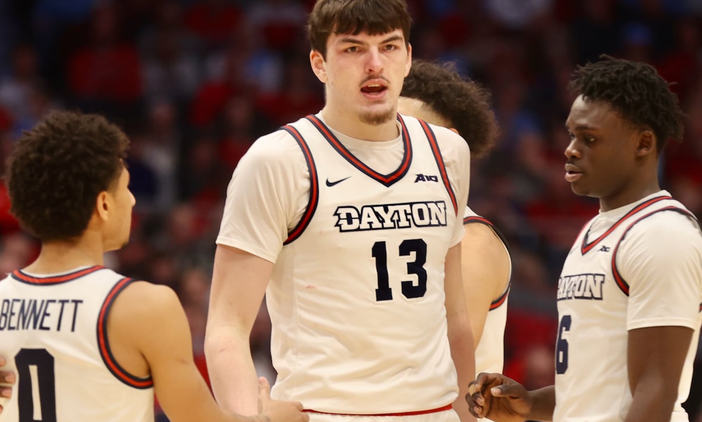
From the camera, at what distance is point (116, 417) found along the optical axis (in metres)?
6.83

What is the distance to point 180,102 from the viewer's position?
27.2 metres

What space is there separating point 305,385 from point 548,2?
78.7ft

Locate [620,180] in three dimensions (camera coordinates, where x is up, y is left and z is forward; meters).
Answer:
(0.10, -0.91, 8.12)

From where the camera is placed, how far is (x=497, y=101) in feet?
93.1

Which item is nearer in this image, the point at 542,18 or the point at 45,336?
the point at 45,336

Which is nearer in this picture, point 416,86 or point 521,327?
point 416,86

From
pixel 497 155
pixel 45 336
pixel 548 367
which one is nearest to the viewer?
pixel 45 336

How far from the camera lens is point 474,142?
990cm

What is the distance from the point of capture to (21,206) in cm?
703

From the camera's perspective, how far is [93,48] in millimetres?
27327

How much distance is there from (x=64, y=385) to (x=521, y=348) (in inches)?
539

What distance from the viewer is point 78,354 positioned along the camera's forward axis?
22.2 ft

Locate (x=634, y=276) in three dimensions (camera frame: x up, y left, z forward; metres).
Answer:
(-0.21, -0.90, 7.57)

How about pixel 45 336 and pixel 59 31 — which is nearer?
pixel 45 336

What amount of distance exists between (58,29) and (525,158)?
6.01m

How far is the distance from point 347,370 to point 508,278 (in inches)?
73.0

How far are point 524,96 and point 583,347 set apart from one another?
68.6 feet

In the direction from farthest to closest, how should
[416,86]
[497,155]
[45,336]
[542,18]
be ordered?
1. [542,18]
2. [497,155]
3. [416,86]
4. [45,336]

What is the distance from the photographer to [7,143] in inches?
893

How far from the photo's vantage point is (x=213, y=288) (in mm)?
7871

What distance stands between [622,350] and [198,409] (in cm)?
150

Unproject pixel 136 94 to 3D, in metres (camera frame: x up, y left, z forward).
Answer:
(1.30, 2.39, 26.79)
